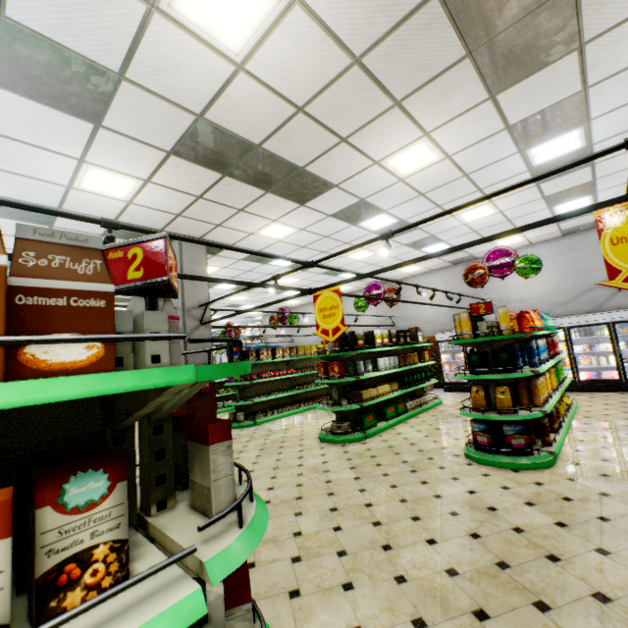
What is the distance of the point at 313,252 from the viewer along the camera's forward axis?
31.3 ft

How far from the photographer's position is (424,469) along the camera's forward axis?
4.87 meters

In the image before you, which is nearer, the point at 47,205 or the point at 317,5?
the point at 317,5

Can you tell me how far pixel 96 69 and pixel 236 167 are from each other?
207 centimetres

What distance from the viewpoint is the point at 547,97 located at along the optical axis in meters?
4.21

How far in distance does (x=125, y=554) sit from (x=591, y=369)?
12.9 meters

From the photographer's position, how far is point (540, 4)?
3.00 m

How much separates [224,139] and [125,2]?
1772 mm

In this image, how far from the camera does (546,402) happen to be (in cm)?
521

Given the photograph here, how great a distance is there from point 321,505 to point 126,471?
149 inches

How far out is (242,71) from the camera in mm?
3367

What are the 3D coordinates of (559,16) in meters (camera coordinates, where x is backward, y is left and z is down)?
(-3.14, -2.46, -2.97)

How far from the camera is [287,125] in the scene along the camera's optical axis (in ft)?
13.8

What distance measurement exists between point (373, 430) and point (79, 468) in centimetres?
689

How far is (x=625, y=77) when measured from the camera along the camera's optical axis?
4000 mm

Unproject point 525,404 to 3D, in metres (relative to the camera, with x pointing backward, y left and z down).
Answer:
(-5.07, -3.41, 1.47)

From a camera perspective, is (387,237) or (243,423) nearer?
(387,237)

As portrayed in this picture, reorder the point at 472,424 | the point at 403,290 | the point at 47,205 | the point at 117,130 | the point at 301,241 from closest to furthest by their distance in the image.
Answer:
the point at 117,130 → the point at 472,424 → the point at 47,205 → the point at 301,241 → the point at 403,290

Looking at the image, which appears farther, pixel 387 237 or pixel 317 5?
pixel 387 237

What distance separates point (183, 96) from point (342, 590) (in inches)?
203

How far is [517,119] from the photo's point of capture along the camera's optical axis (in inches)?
180

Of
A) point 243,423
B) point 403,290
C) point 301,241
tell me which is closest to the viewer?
point 301,241

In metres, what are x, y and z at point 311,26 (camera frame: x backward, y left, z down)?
(-2.98, 0.02, -2.73)
